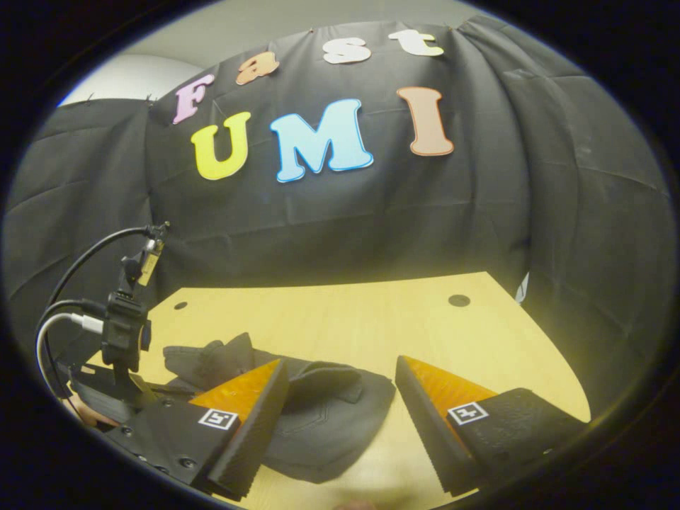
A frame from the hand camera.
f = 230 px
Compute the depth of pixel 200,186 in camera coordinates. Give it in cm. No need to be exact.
88
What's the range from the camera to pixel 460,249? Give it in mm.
755
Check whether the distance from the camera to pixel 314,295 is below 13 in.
No.
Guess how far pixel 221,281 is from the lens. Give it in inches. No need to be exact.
40
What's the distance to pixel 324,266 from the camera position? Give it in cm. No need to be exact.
85
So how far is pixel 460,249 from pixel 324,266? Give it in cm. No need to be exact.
52
